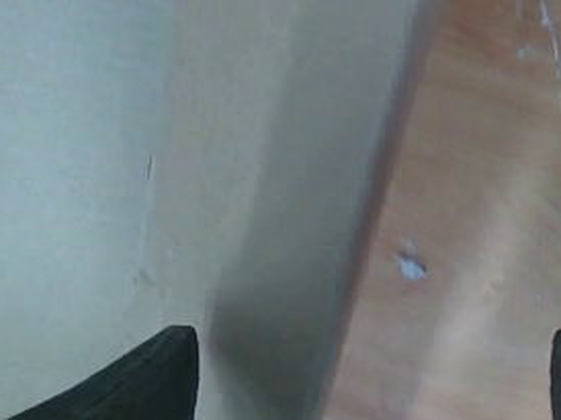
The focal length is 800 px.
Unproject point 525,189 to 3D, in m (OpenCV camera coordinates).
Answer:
(0.055, -0.005, 0.175)

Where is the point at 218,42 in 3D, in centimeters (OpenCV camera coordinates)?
(-1.0, -2.9, 14.2)

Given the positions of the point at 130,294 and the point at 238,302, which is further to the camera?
the point at 130,294

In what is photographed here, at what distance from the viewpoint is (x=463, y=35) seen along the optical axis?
16.7cm

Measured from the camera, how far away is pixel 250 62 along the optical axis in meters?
0.132

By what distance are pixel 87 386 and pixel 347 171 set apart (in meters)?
0.048

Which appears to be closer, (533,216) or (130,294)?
(533,216)

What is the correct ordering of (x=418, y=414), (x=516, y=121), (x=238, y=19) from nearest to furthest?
(x=238, y=19), (x=516, y=121), (x=418, y=414)

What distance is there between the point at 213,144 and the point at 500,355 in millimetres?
94

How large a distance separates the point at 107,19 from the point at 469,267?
3.90 inches

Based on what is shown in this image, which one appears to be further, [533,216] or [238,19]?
[533,216]

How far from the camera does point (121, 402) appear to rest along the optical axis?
111 mm

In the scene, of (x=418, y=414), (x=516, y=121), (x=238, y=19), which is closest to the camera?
(x=238, y=19)

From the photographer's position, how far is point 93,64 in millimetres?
186

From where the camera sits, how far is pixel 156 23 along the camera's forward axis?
179mm

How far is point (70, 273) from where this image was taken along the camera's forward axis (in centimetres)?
20.8

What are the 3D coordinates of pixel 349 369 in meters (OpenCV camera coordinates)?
(0.018, 0.041, 0.203)

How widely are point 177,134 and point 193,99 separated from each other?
0.036 feet

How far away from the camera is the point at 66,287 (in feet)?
0.688

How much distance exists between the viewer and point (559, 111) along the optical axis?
0.168 m

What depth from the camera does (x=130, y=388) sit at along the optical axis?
0.116 m

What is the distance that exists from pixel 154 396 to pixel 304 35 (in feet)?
0.196
